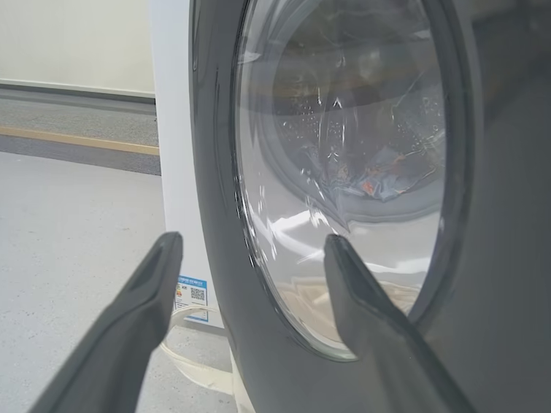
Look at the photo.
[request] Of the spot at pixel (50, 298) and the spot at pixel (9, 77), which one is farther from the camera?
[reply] the spot at pixel (9, 77)
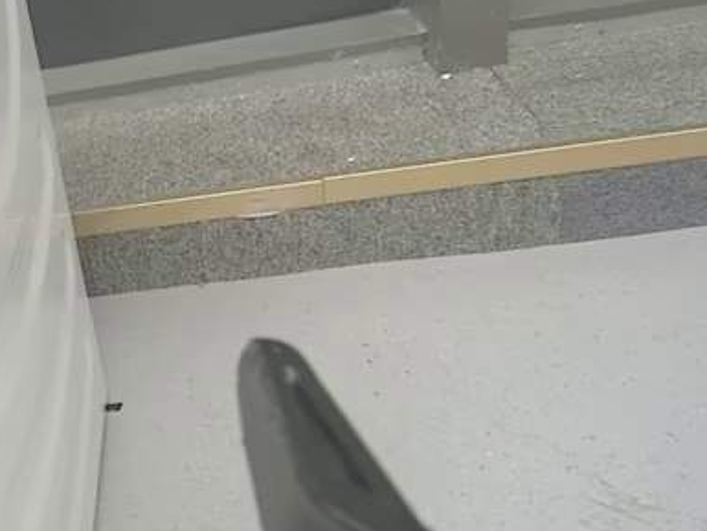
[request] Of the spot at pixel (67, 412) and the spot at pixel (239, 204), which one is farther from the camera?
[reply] the spot at pixel (239, 204)
